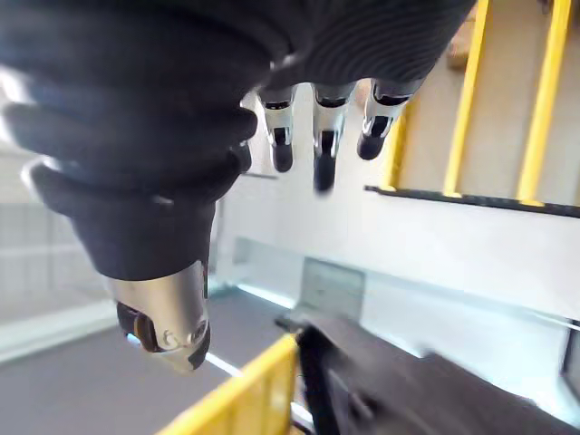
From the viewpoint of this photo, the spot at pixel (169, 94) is 58 mm away.
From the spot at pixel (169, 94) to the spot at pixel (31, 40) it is 23 mm.
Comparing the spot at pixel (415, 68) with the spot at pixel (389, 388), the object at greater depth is the spot at pixel (389, 388).
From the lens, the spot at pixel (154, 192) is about 104 mm away.
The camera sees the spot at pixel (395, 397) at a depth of 163 mm.
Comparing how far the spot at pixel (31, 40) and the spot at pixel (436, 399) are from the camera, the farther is the spot at pixel (436, 399).
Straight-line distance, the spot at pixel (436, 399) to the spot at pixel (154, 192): 134 mm.
